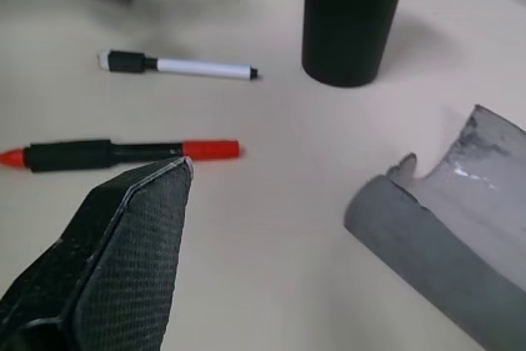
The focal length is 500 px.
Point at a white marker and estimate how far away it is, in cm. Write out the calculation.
Position in the image: (115, 61)
Edges: (98, 60), (258, 71)
Apparent size = √((258 - 98)² + (71 - 60)²) = 160 px
True size ≈ 10.9 cm
Depth = focal length · true size / apparent size = 500 · 10.9 / 160 = 34.1 cm
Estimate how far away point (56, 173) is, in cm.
25.9
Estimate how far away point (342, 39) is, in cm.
32.6
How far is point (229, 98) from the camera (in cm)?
32.9
